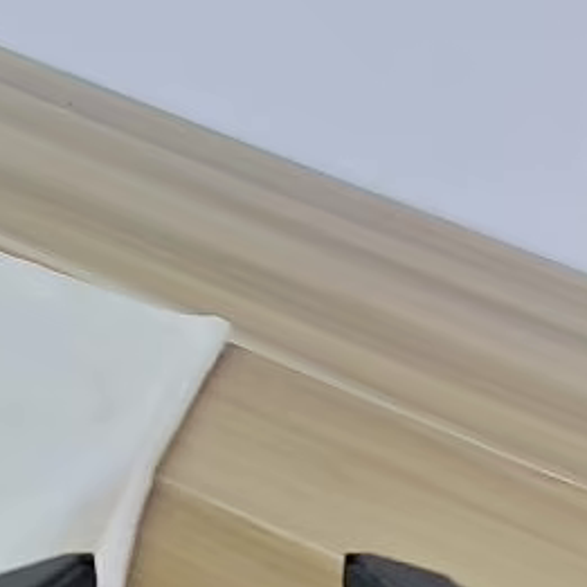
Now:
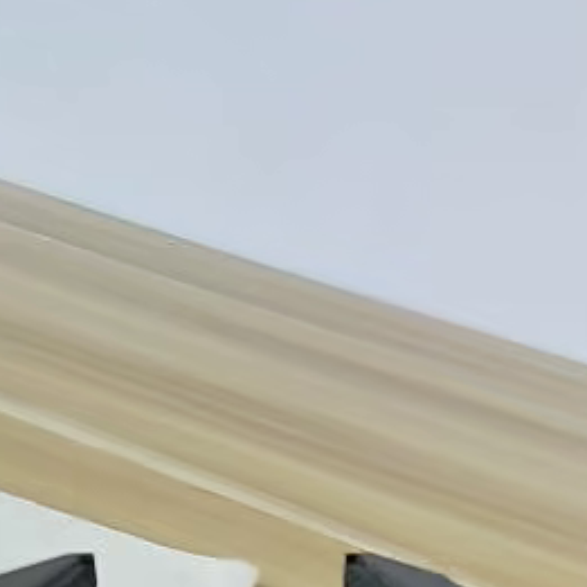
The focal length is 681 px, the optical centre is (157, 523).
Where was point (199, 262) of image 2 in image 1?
[218, 145]
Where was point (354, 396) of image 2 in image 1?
[371, 281]
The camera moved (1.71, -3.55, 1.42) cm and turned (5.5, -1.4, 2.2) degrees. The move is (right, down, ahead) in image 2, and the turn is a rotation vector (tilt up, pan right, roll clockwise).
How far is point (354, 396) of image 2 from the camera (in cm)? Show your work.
Same point in image 1: (371, 281)
Lens distortion: small
With the camera's turn undone = (371, 281) rotated by (-5.5, 1.4, -2.2) degrees = (375, 343)
Disparity in y = 343 - 396 = -53 px
Pixels from centre = 343 - 523 = -180 px
Depth = (focal length · move down - pixels from centre · move ahead) / disparity = (681 · (-3.55) - (-180) · 1.42) / (-53) = (-2417.55 - (-255.6)) / (-53) = -2161.95 / (-53) = 40.8 cm
